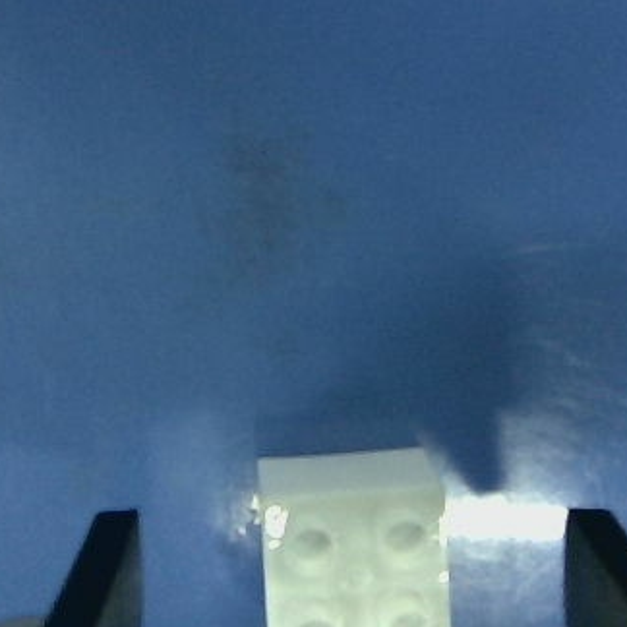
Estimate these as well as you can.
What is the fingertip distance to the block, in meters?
0.005
